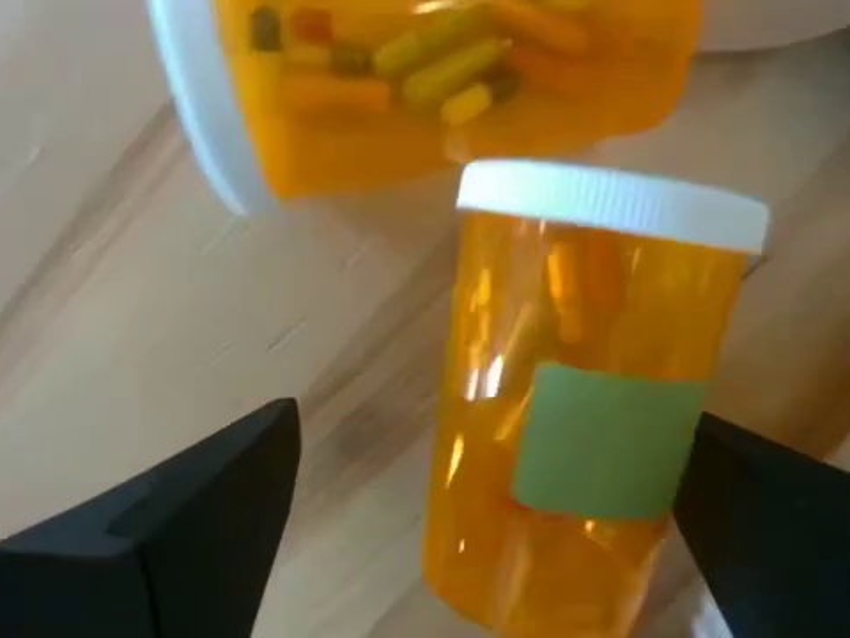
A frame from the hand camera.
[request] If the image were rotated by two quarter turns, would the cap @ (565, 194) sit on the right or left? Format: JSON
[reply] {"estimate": "left"}
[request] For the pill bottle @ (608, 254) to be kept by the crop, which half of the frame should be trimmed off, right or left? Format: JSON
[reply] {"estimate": "left"}
